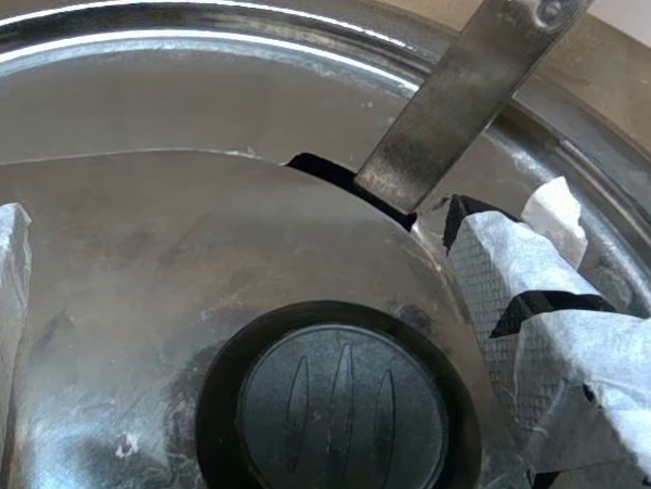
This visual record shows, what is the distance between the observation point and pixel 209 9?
17.1 cm

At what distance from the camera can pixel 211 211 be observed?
139mm

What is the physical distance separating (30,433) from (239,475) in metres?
0.036

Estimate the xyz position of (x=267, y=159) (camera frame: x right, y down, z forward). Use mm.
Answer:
(-14, -19, 160)

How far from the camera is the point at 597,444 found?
0.279 feet

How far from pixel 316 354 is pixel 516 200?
70mm

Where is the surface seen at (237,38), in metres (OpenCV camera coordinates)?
(-0.022, -0.051, 0.172)

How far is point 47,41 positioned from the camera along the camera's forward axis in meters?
0.163

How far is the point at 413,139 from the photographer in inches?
6.13

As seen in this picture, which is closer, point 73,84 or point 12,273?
point 12,273

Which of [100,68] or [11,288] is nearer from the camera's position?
[11,288]

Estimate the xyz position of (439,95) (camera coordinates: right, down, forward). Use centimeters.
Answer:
(2.2, -3.0, 15.0)

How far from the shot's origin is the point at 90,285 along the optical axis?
12.5 cm

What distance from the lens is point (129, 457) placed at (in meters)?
0.110

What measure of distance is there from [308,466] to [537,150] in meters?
0.096

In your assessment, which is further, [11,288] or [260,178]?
[260,178]

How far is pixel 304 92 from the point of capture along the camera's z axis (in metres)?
0.170

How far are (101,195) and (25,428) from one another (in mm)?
52

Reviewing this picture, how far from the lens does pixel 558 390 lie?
3.69 inches

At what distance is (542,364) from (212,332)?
0.181 feet

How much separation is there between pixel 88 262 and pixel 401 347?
2.33 inches
